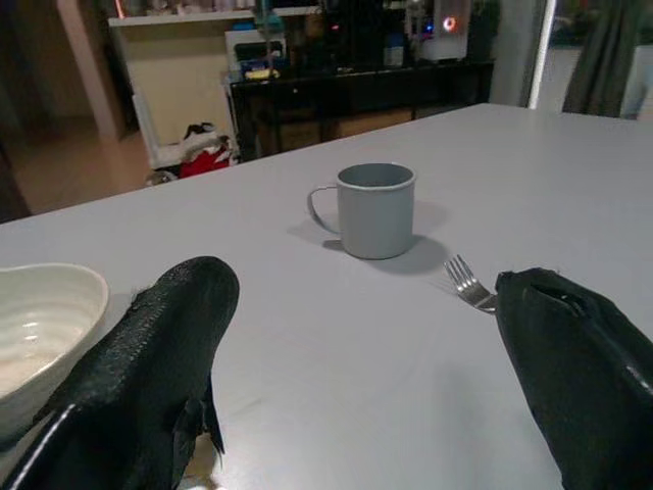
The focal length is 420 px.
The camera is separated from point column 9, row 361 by 0.285 metres.
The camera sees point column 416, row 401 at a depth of 0.263 metres.
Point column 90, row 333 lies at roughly 0.248 metres from the camera.
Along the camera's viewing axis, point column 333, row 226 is 0.491 metres out.
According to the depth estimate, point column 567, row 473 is 0.076 metres from the camera.
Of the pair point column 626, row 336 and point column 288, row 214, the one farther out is point column 288, row 214.
